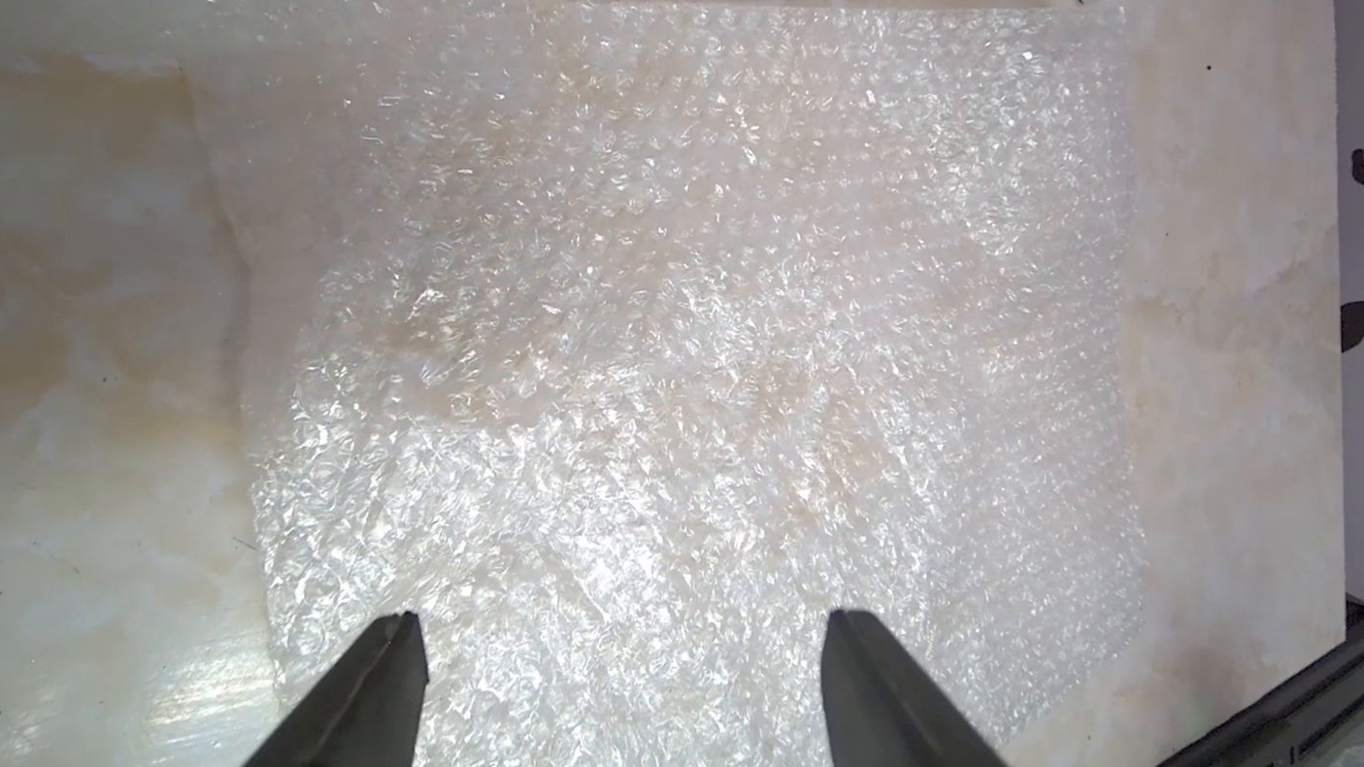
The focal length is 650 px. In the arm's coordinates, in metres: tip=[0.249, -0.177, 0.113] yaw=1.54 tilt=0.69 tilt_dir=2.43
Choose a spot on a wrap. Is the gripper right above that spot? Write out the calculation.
Wrap: at (687, 335)
Spot straight below the gripper: (451, 504)
Offset right in the image ≈ 0.078 m
Offset up in the image ≈ 0.044 m
Image right, in the arm's axes = (cos(yaw), sin(yaw)) = (cos(1.54), sin(1.54)) = (0.031, 1.000)
Image up, in the arm's axes = (-sin(yaw), cos(yaw)) = (-1.000, 0.031)
Move = offset right * image right + offset up * image up = 0.078 * (0.031, 1.000) + 0.044 * (-1.000, 0.031) = (-0.042, 0.079) m
Target = tip + move = (0.249, -0.177) + (-0.042, 0.079) = (0.207, -0.098) m
Distance to move = sqrt((-0.042)^2 + 0.079^2) = 0.089 m
Lined up (within 0.02 m)? 0.089 >= 0.02, so no
